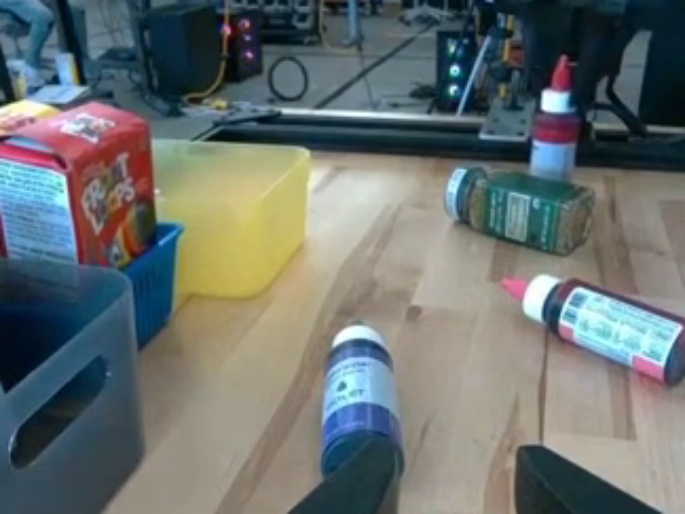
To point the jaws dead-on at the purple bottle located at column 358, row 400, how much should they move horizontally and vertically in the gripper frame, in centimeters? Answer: You'd move 2.6 centimeters left and 6.7 centimeters down.
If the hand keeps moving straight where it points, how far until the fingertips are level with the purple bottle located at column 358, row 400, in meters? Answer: About 0.173 meters, forward only.
